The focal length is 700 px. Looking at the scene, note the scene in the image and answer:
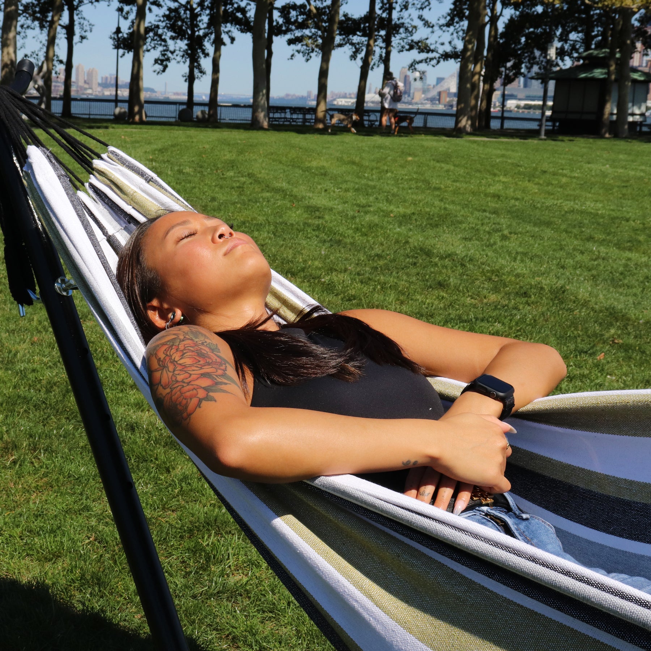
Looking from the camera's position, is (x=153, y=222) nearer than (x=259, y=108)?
Yes

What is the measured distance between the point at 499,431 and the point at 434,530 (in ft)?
1.60

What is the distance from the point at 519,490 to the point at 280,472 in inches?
35.7

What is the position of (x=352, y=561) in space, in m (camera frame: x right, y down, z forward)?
(0.06, 0.50, 1.48)

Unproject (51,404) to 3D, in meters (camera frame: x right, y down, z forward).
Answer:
(-1.53, 0.44, 3.92)

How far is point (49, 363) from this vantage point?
4.46m

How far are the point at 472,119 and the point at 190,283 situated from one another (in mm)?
26575

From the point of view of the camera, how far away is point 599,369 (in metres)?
4.66

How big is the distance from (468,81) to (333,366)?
2157 centimetres

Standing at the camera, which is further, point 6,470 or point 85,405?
point 6,470

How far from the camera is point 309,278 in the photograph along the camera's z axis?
20.8 ft

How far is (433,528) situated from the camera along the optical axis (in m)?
1.31

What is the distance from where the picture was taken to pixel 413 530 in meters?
1.38

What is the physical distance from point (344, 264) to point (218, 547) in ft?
14.1

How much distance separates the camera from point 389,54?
3045 centimetres

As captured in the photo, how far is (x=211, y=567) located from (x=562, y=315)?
3943 millimetres

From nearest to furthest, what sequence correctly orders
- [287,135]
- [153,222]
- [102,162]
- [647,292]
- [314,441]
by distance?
[314,441] → [153,222] → [102,162] → [647,292] → [287,135]

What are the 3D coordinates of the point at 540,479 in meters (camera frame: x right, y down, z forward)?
(0.62, 0.45, 2.02)

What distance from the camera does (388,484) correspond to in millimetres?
1736

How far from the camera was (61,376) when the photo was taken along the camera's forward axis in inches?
168

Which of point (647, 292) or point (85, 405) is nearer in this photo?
point (85, 405)

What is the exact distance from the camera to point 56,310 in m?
1.87

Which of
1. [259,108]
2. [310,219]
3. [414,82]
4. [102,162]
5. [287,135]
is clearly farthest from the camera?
[414,82]
